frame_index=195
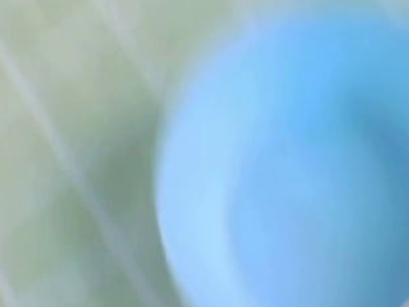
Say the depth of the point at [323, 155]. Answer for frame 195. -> roughly 333 mm
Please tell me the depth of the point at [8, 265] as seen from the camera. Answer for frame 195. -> roughly 352 mm
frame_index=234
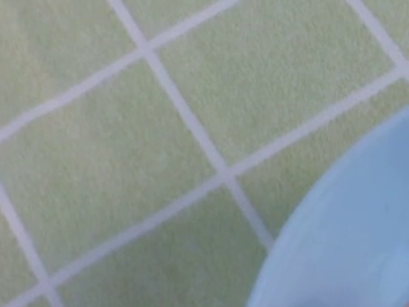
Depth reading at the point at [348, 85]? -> roughly 211 mm
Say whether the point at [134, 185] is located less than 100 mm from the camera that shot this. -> nope
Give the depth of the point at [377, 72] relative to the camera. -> roughly 210 mm
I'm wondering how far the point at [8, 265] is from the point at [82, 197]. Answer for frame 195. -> roughly 44 mm
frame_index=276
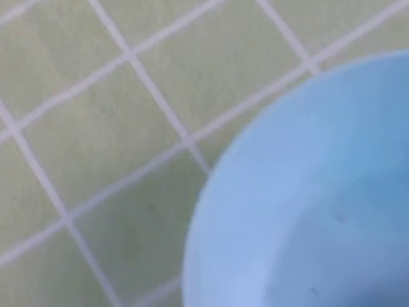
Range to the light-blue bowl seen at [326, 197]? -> roughly 264 mm
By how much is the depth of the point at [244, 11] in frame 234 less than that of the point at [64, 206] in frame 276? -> 66 mm
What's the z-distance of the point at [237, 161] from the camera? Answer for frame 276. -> roughly 238 mm
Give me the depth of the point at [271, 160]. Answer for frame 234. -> roughly 207 mm
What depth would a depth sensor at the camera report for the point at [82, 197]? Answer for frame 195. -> roughly 354 mm
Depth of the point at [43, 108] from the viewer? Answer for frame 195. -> roughly 372 mm
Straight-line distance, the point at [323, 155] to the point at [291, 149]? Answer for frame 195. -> roughly 13 mm
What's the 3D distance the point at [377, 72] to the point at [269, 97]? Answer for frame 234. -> roughly 28 mm
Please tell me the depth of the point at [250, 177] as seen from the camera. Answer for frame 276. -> roughly 244 mm
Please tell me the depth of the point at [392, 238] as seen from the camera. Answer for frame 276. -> roughly 262 mm
